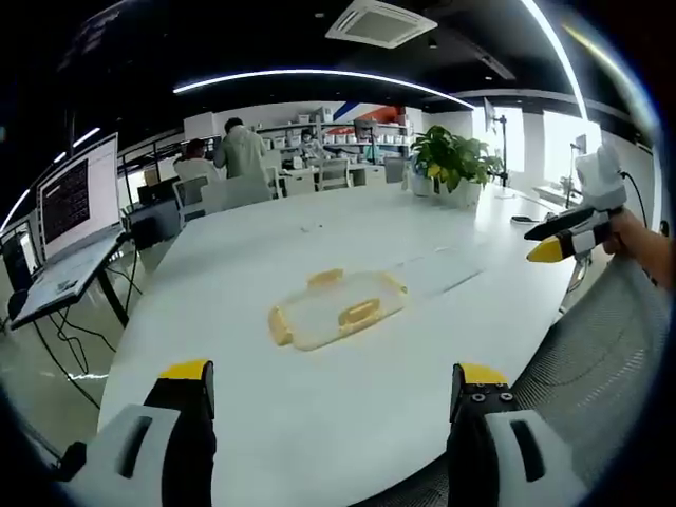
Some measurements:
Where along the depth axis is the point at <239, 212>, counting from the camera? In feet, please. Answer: 3.2 ft.
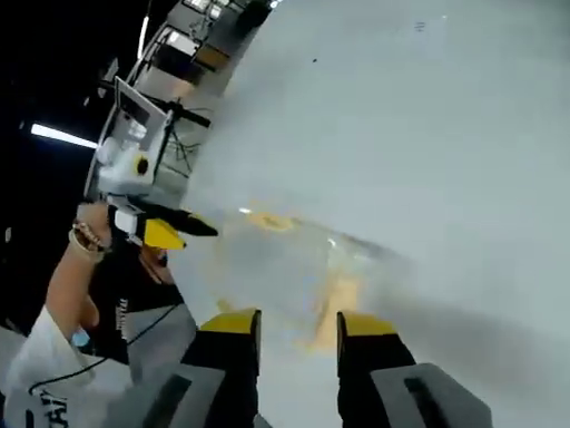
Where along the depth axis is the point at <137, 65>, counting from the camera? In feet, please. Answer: 12.6 ft.
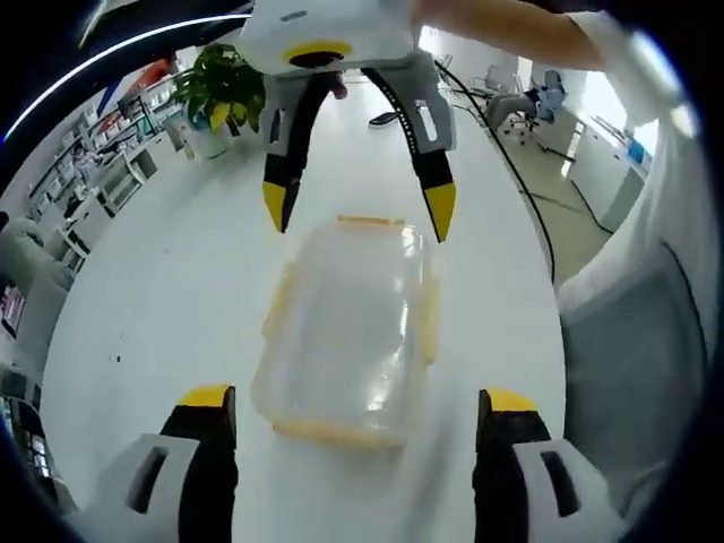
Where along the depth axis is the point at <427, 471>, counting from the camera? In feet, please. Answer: 0.5 ft.
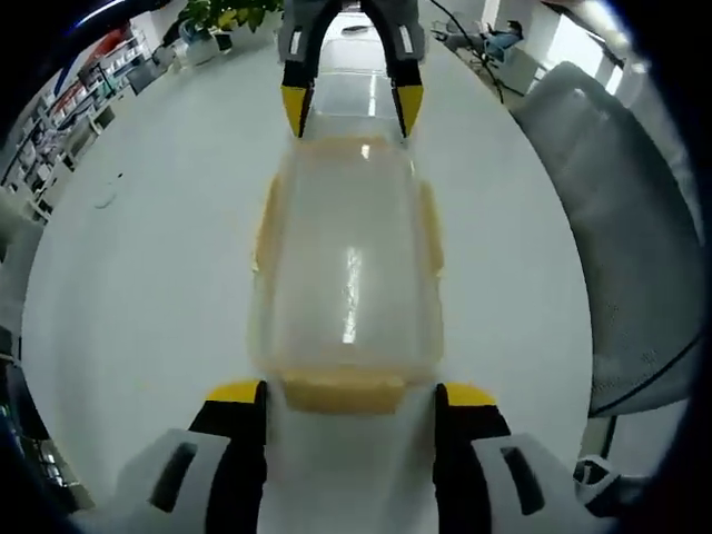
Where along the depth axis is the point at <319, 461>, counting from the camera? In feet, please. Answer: 0.3 ft.
